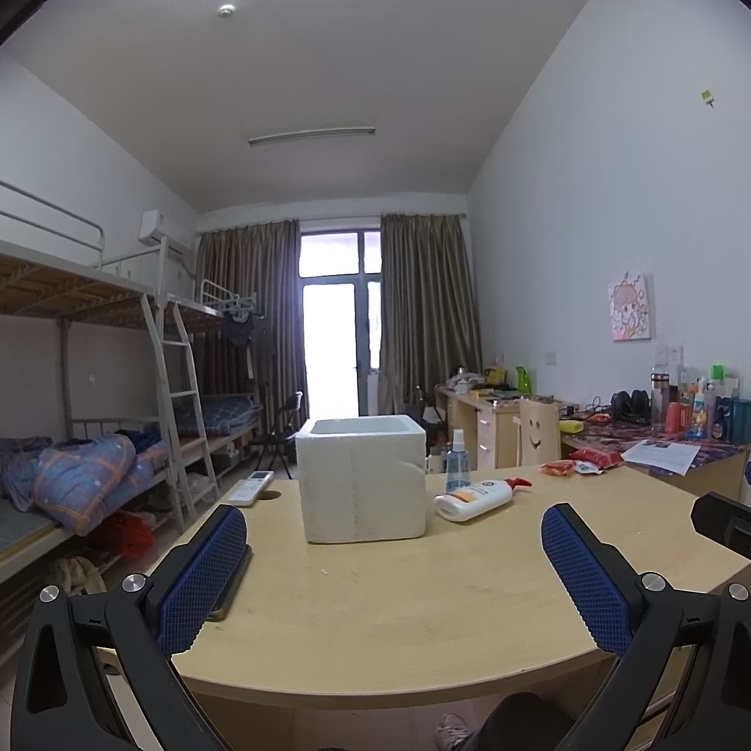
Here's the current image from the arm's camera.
direct distance the white foam box at (361, 477)–the wooden table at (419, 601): 18.8 cm.
est. distance the white lotion bottle at (478, 497) to the white remote at (251, 487): 44.1 cm.
the white foam box est. width: 17.4 cm.
distance camera to the white remote: 67.0 cm.
distance camera to the white lotion bottle: 55.8 cm.
the wooden table depth from viewpoint: 34.5 cm.
